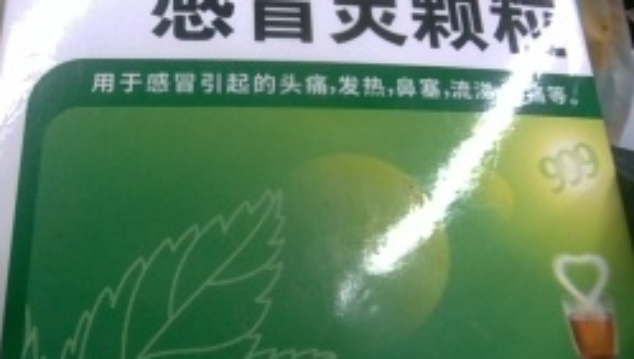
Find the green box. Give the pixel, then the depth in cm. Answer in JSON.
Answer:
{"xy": [309, 212], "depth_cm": 7.7}

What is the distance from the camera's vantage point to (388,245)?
3.04 inches

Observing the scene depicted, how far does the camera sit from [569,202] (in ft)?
0.275

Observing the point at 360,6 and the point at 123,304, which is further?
the point at 360,6

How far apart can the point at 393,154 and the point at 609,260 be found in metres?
0.035

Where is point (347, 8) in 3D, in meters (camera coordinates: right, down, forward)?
(0.005, -0.027, 0.089)

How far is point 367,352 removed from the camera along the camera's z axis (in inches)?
2.83

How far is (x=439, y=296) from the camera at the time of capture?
0.076 m

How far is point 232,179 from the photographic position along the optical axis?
0.252ft

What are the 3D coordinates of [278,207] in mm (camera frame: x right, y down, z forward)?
(-5, 4, 77)

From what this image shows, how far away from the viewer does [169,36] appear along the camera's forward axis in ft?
0.271

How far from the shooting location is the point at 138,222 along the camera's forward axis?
73 millimetres

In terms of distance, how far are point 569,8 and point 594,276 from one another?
4.5 centimetres

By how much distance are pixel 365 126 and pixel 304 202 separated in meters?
0.015

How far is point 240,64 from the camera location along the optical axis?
8.3cm

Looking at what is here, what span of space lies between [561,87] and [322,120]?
0.039 m
